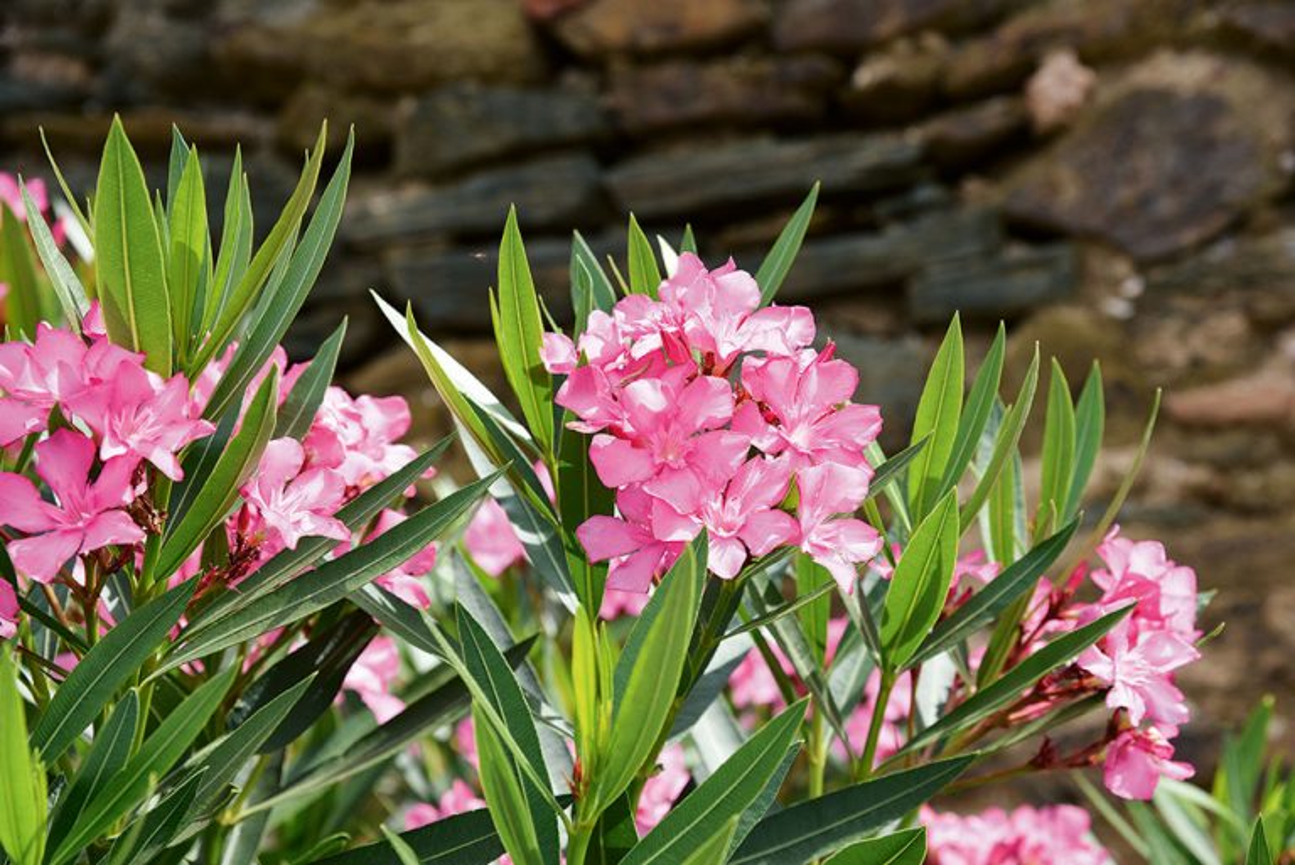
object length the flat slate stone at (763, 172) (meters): 0.29
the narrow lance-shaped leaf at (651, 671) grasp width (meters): 0.02
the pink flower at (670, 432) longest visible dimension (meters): 0.05
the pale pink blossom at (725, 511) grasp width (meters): 0.04
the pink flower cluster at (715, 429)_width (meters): 0.10
